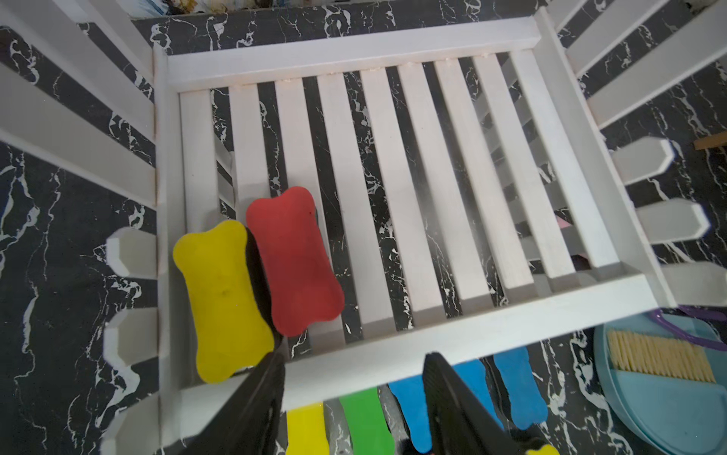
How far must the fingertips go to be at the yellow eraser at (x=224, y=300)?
I estimate 74 millimeters.
